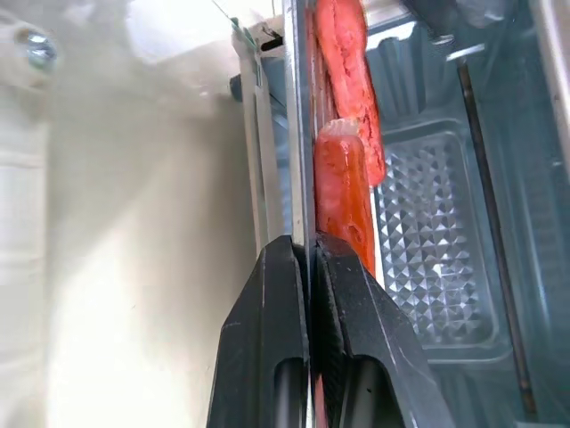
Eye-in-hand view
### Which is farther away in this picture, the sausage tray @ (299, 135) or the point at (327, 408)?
sausage tray @ (299, 135)

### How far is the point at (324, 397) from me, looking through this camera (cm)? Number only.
7

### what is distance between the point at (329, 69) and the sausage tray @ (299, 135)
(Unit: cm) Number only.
5

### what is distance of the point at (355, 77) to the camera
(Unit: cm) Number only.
13

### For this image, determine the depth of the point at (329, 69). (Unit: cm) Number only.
13

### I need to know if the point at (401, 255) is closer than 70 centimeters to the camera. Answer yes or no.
yes

